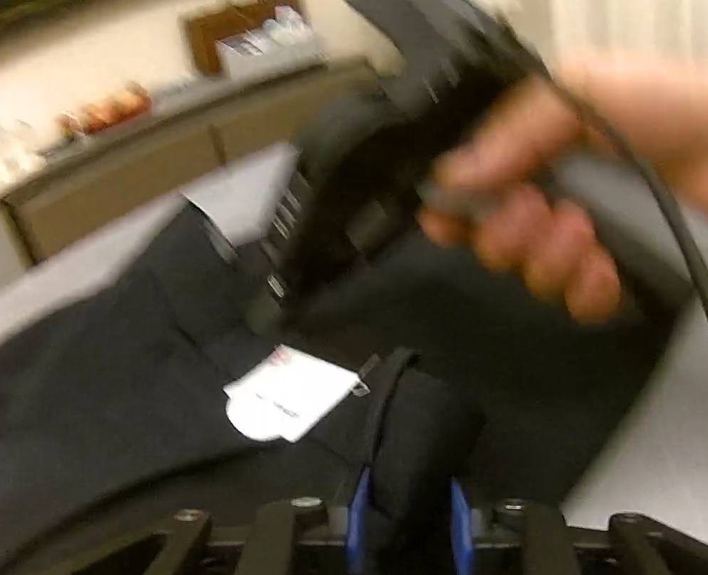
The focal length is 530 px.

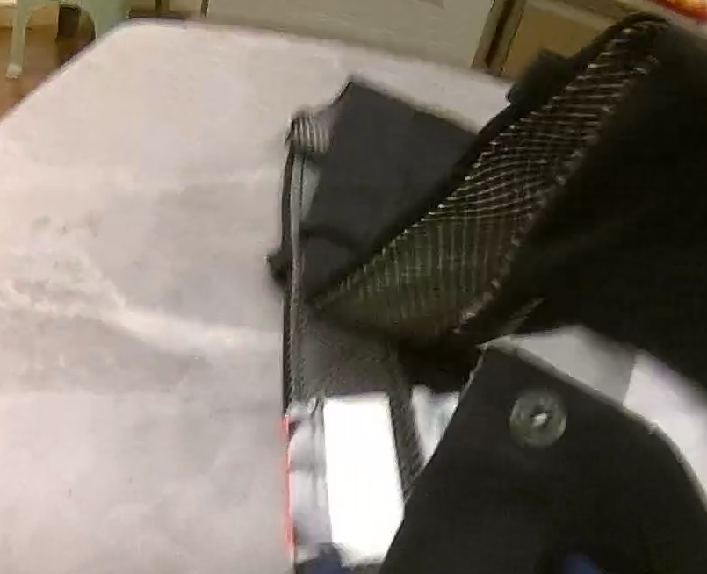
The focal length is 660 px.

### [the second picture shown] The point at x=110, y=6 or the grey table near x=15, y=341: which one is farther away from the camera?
The point at x=110, y=6

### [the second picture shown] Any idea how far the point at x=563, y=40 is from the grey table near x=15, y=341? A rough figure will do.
1.3 m

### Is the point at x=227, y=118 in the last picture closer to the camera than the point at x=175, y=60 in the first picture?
Yes

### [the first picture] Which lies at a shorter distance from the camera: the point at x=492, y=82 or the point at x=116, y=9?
The point at x=492, y=82

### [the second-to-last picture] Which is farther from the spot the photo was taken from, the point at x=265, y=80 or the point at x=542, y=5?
The point at x=542, y=5

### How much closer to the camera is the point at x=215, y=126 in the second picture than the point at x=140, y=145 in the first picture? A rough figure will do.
1.0 m

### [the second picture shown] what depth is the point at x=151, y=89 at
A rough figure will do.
0.4 m

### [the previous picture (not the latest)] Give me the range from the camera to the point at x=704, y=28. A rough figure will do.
1.4 m

